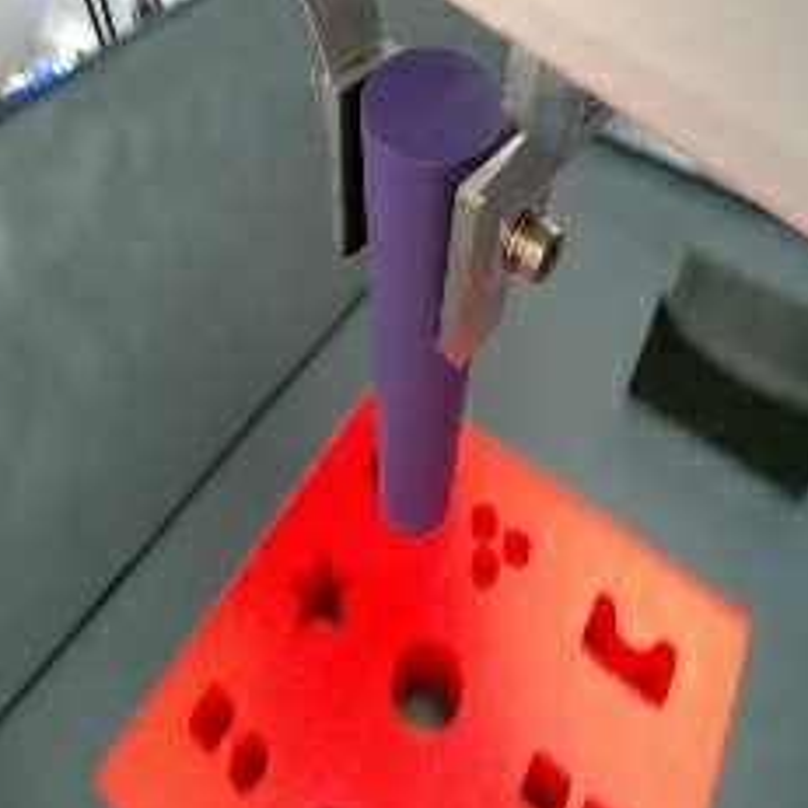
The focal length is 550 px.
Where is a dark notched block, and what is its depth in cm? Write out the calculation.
Pixel: (715, 358)
Endpoints: (714, 442), (786, 298)
Apparent size = √((786 − 714)² + (442 − 298)²) = 161 px
Actual size ≈ 10.8 cm
Depth = focal length × actual size ÷ apparent size = 550 × 10.8 ÷ 161 = 36.9 cm
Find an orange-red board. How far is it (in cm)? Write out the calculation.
Pixel: (578, 676)
Endpoints: (211, 612), (739, 612)
Apparent size = 739 − 211 = 528 px
Actual size ≈ 27.3 cm
Depth = focal length × actual size ÷ apparent size = 550 × 27.3 ÷ 528 = 28.4 cm
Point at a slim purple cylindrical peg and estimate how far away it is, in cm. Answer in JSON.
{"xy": [428, 117], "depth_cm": 12.5}
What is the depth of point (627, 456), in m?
0.384
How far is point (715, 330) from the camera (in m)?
0.425
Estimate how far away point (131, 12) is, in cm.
51.9
